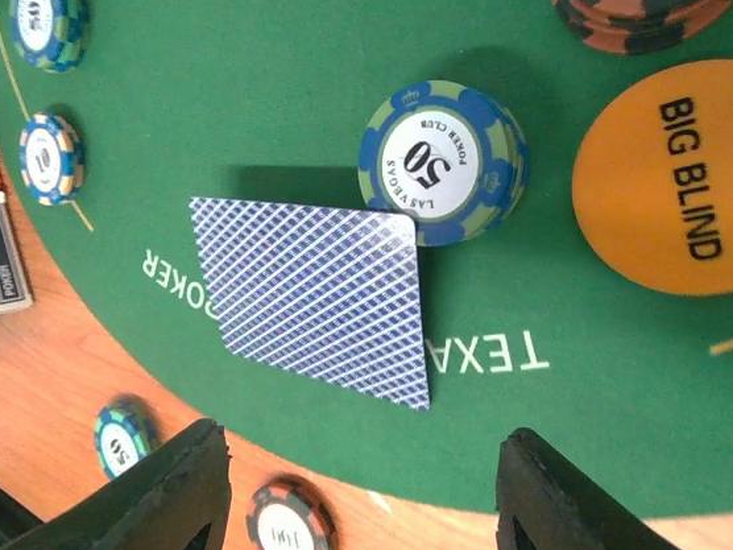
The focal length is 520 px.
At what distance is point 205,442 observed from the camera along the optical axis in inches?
3.23

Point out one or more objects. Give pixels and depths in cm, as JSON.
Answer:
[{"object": "blue-and-green striped poker chip", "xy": [440, 161], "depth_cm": 12.3}, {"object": "blue lattice-backed playing card", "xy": [315, 298], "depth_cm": 15.6}, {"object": "round green felt mat", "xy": [270, 74], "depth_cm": 16.7}, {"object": "orange Big Blind disc", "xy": [671, 180], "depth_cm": 11.1}]

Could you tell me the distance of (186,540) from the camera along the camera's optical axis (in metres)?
0.078

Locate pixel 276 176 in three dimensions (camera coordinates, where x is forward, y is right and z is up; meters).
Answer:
(0.172, -0.030, 0.033)

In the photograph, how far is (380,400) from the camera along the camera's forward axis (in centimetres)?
16.4

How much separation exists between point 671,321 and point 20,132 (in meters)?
0.289

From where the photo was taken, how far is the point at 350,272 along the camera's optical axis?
14.4 centimetres

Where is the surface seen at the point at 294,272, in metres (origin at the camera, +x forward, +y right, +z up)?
(0.156, -0.022, 0.001)

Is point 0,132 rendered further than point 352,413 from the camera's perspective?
Yes

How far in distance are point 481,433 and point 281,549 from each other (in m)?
0.097

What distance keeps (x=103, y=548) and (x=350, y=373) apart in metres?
0.112

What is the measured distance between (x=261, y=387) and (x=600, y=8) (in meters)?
0.155

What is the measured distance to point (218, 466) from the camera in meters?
0.090

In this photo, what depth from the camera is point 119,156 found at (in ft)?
0.704

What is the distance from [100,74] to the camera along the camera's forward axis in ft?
0.698

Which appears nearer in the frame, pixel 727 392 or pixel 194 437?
pixel 194 437

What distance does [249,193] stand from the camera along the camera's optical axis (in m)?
0.179
